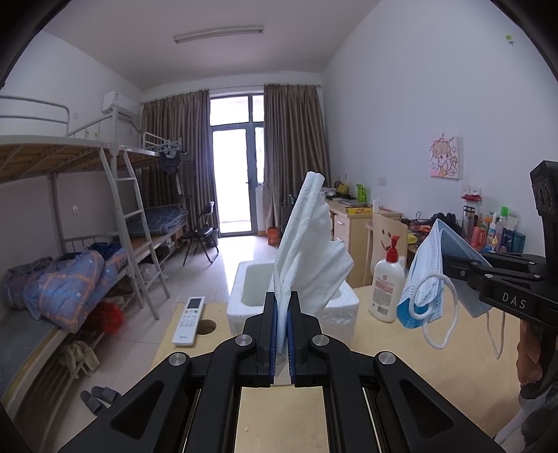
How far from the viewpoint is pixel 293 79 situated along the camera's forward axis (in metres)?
3.07

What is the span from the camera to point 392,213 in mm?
1739

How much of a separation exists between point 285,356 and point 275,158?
3627 millimetres

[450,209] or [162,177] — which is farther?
[162,177]

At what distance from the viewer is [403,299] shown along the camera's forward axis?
11.7 centimetres

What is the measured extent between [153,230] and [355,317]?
293.7 centimetres

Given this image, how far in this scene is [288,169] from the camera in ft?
11.50

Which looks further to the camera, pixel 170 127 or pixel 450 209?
pixel 170 127

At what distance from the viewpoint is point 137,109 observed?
104.66 inches

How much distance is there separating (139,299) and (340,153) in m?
3.24

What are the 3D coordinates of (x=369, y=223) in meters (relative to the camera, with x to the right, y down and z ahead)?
(0.607, -0.133, 1.382)

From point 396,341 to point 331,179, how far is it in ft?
11.34

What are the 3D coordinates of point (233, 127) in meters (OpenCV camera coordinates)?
(-0.840, -2.054, 3.355)

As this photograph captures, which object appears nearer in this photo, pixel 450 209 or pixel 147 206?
pixel 450 209

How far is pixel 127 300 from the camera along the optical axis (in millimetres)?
1585

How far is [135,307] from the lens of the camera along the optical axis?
1.66 meters

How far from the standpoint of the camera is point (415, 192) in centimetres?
152.5
